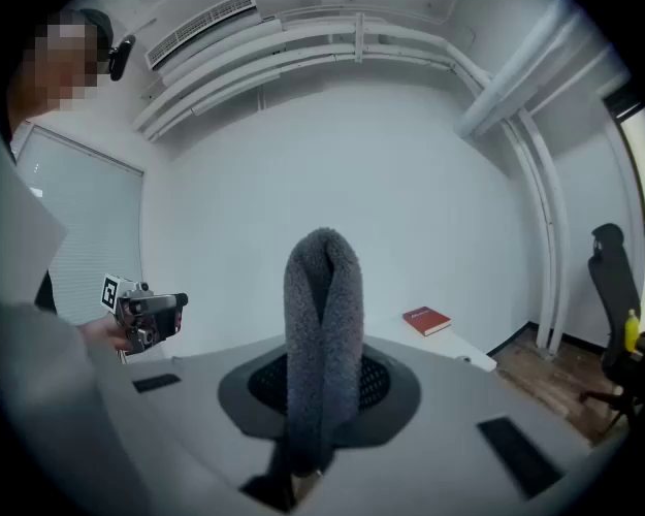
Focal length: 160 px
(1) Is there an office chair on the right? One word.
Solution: Yes
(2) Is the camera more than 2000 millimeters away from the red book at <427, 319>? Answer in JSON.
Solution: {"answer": false}
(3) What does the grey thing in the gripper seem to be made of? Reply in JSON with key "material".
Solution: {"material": "fabric"}
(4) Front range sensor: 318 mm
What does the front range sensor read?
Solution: 318 mm
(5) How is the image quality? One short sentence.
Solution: The image has strong fisheye distortion and dark corners.
